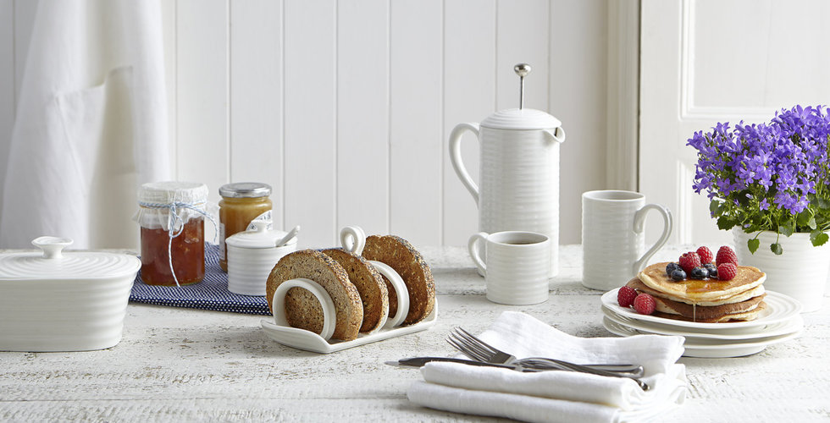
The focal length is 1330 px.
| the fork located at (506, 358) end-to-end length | 19 centimetres |
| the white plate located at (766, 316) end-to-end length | 20 centimetres |
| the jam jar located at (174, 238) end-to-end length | 12 centimetres |
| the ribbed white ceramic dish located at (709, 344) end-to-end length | 19 centimetres |
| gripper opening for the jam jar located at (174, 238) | 7 centimetres |
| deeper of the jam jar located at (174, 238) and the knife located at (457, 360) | the jam jar |
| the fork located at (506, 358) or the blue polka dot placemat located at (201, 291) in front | the fork |
